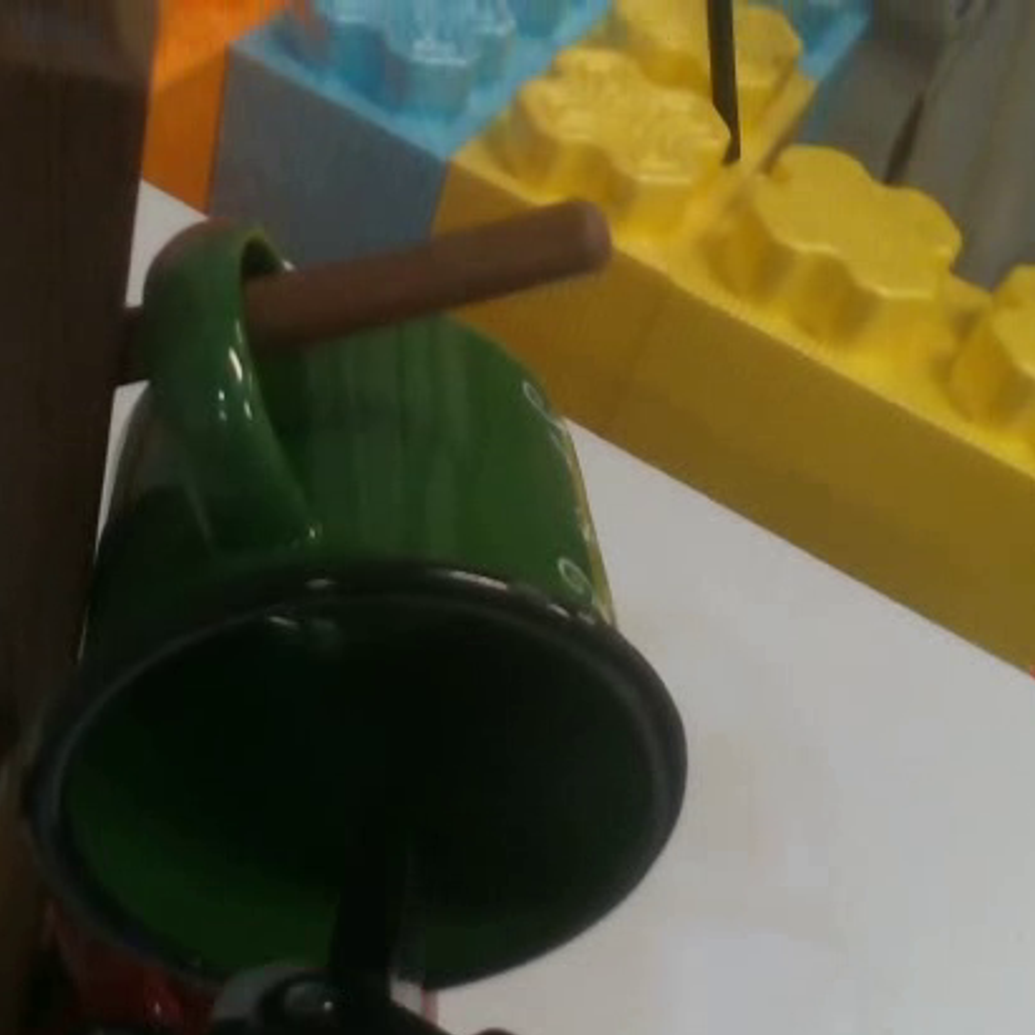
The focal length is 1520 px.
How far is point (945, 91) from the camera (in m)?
1.041
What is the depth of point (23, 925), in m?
0.274
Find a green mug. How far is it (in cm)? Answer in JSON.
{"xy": [217, 711], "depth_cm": 22.9}
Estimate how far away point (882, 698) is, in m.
0.551
